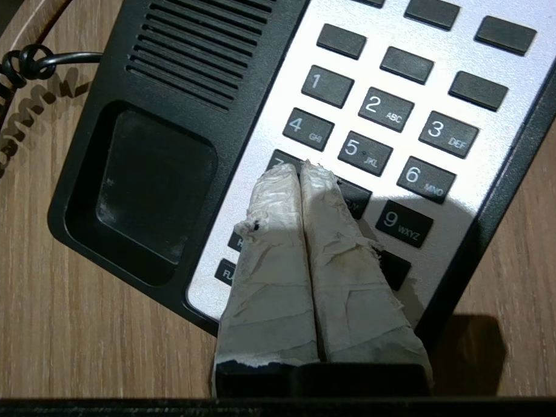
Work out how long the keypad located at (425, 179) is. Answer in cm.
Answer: 1.5
